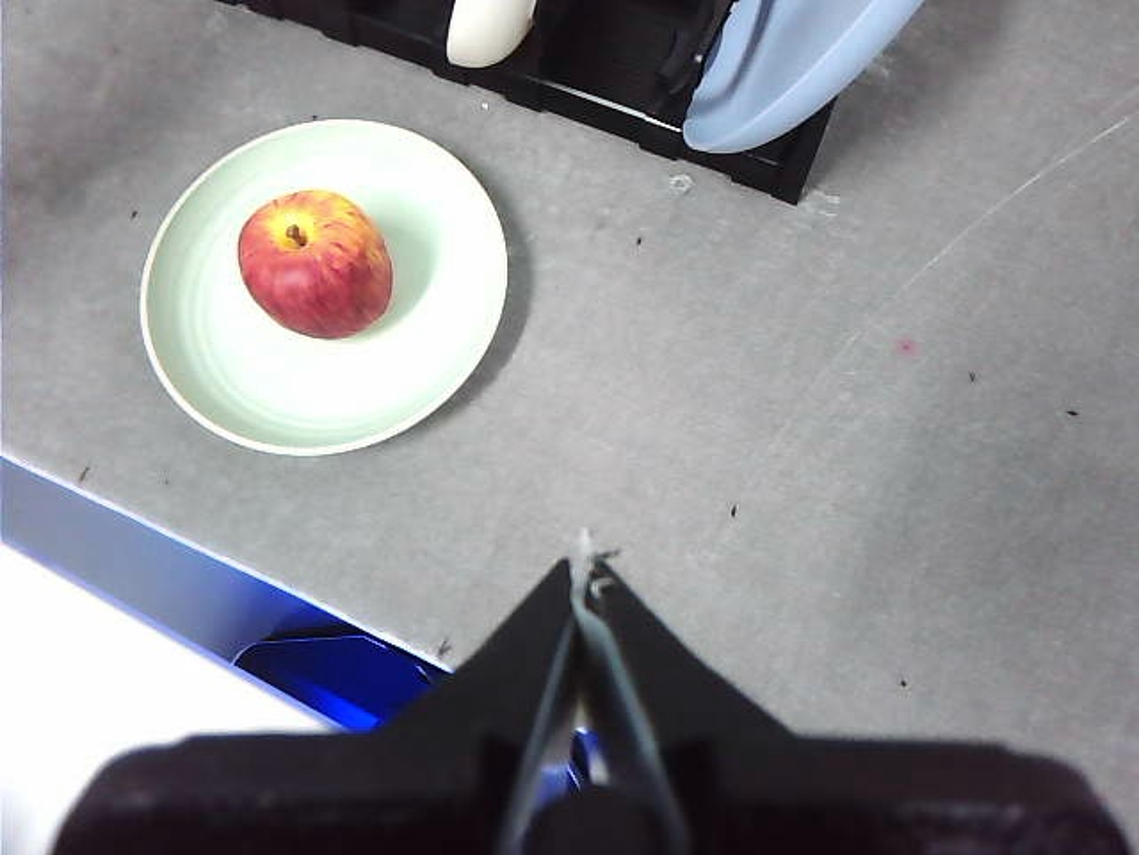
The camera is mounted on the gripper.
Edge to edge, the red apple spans 0.069 meters.
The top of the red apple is 0.069 meters above the countertop.
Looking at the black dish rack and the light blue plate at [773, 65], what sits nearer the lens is the light blue plate.
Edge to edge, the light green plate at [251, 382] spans 0.198 meters.
